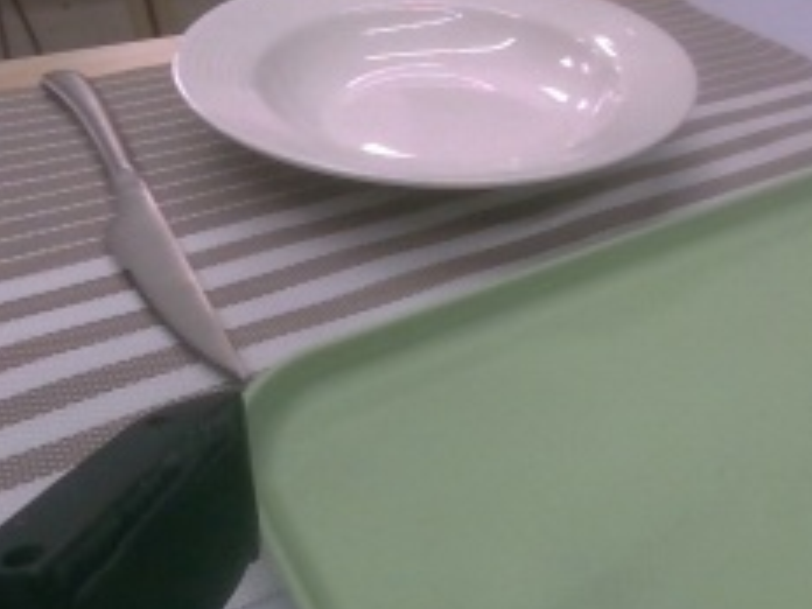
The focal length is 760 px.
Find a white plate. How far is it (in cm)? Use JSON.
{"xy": [404, 75], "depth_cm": 35.2}
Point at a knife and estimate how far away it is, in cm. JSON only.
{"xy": [141, 243], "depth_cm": 25.5}
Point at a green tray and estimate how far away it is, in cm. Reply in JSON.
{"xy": [593, 470], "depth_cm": 19.7}
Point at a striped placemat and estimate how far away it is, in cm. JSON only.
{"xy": [12, 348], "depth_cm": 21.8}
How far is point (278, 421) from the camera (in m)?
0.199
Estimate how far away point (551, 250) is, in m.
0.273
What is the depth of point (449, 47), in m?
0.366
